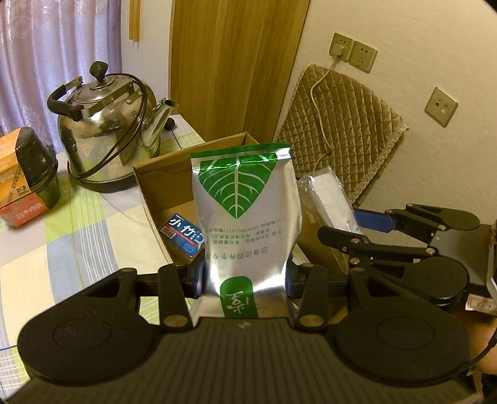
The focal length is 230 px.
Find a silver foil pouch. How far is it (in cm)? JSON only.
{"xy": [245, 194], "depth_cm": 11.0}
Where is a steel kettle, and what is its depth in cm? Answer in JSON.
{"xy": [111, 121], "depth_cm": 33.8}
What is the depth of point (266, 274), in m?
0.113
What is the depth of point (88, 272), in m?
0.314
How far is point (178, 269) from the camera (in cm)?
10.1
